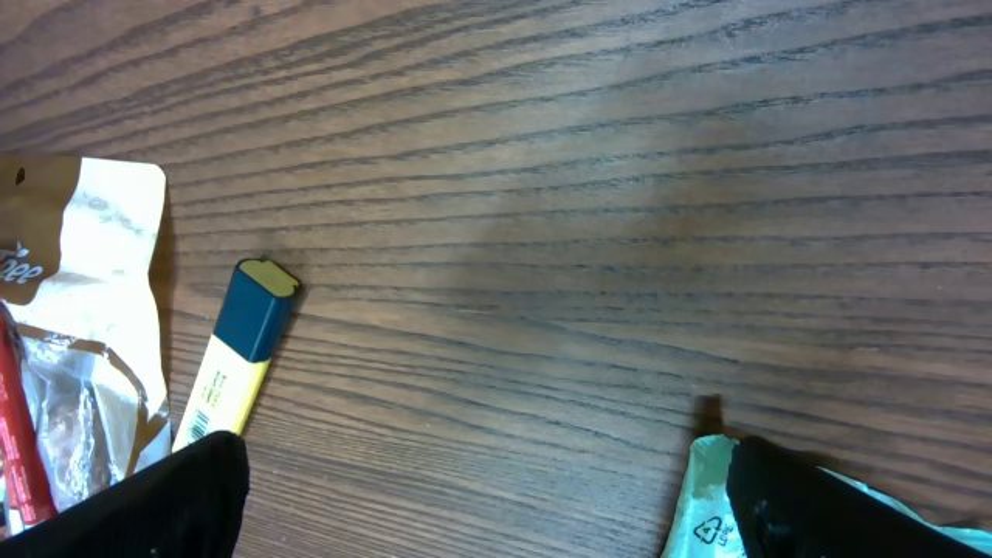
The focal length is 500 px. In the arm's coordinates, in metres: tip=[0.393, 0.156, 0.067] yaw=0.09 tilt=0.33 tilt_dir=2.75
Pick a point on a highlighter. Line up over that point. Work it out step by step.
Highlighter: at (264, 287)
Where the gripper would land: (560, 324)
Offset right in the picture ≈ -0.106 m
Offset up in the picture ≈ 0.007 m
Picture right, in the arm's axes = (cos(yaw), sin(yaw)) = (cos(0.09), sin(0.09)) = (0.996, 0.090)
Picture up, in the arm's axes = (-sin(yaw), cos(yaw)) = (-0.090, 0.996)
Move = offset right · picture right + offset up · picture up = -0.106 · (0.996, 0.090) + 0.007 · (-0.090, 0.996) = (-0.106, -0.003) m
New position = tip + move = (0.393, 0.156) + (-0.106, -0.003) = (0.287, 0.153) m
Length of the move = √((-0.106)² + (-0.003)²) = 0.106 m
Lined up before moving (within 0.02 m)? 0.106 ≥ 0.02, so no
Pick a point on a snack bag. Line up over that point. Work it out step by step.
Snack bag: at (81, 203)
Where the gripper would land: (560, 324)
Offset right in the picture ≈ -0.199 m
Offset up in the picture ≈ 0.033 m
Picture right, in the arm's axes = (cos(yaw), sin(yaw)) = (cos(0.09), sin(0.09)) = (0.996, 0.090)
Picture up, in the arm's axes = (-sin(yaw), cos(yaw)) = (-0.090, 0.996)
Move = offset right · picture right + offset up · picture up = -0.199 · (0.996, 0.090) + 0.033 · (-0.090, 0.996) = (-0.201, 0.015) m
New position = tip + move = (0.393, 0.156) + (-0.201, 0.015) = (0.192, 0.171) m
Length of the move = √((-0.201)² + 0.015²) = 0.202 m
Lined up before moving (within 0.02 m)? 0.202 ≥ 0.02, so no
